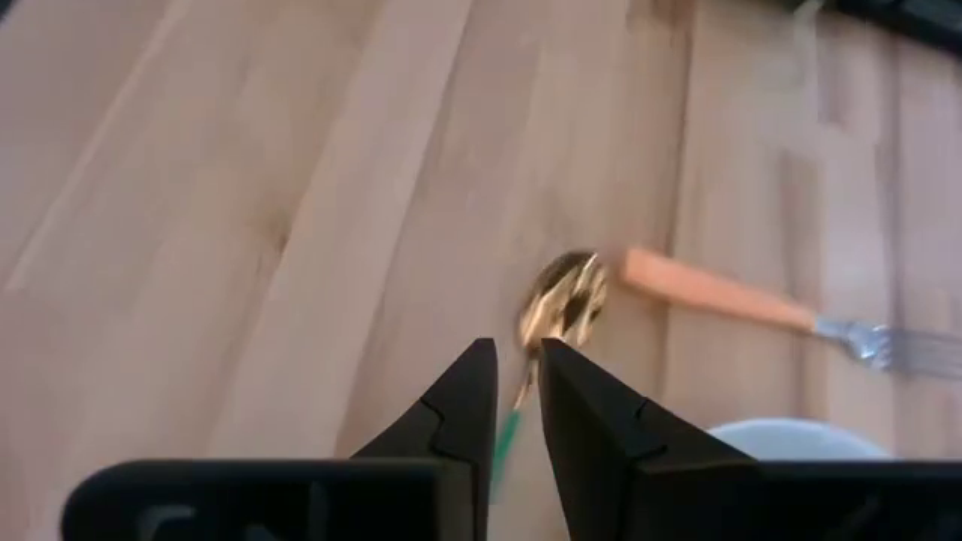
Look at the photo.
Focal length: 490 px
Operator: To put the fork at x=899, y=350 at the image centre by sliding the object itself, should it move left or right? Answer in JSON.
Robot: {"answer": "left"}
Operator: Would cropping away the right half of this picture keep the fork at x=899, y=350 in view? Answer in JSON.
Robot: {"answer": "no"}
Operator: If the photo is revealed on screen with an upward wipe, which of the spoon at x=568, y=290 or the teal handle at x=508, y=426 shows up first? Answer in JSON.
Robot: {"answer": "the teal handle"}
